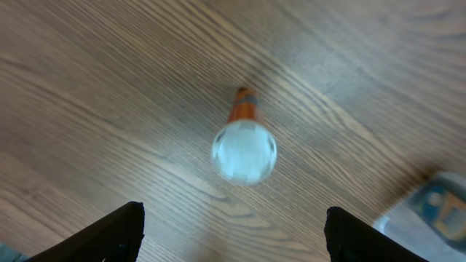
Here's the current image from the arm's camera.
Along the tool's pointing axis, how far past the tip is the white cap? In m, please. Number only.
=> 0.033
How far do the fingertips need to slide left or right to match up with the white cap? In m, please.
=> right by 0.006
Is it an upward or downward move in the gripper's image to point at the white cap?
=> up
